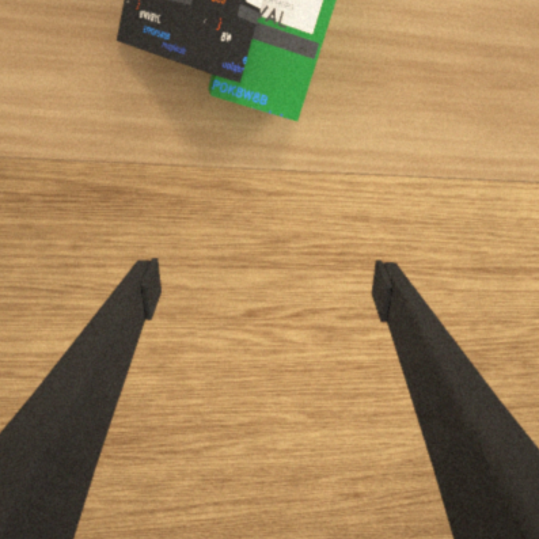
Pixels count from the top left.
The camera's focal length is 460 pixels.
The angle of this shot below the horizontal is 63 deg.
